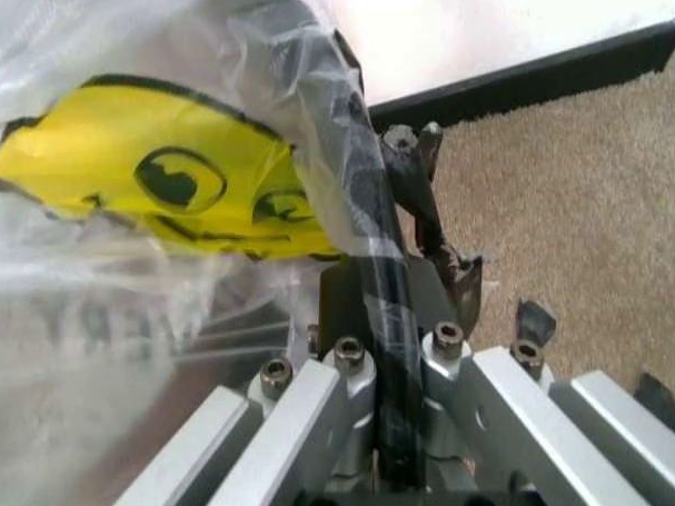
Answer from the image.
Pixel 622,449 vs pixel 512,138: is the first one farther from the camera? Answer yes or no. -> no
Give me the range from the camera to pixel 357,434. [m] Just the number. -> 0.088
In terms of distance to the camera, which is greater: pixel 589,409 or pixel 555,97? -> pixel 555,97
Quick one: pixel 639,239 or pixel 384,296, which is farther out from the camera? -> pixel 639,239
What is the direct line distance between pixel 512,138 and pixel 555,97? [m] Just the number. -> 0.068
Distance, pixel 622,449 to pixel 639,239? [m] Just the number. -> 0.402
